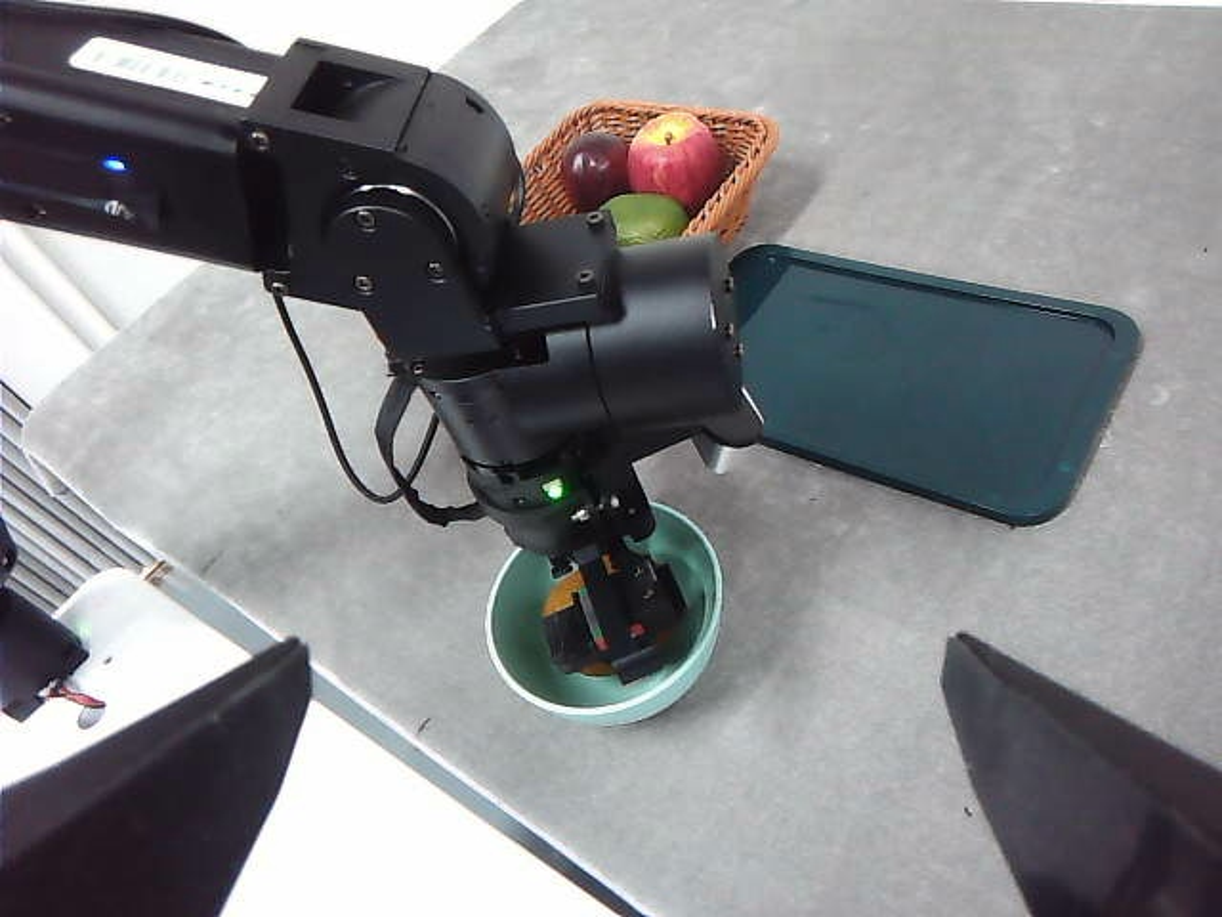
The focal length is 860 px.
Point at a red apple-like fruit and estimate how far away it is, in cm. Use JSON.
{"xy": [676, 161], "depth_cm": 61.3}
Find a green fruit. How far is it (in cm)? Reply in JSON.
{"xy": [646, 218], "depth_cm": 59.8}
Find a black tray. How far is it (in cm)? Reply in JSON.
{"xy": [965, 396], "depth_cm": 50.4}
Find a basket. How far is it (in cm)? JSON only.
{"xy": [749, 134], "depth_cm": 63.4}
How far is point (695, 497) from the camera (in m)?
0.515
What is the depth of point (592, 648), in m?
0.389
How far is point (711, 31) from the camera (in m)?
0.868
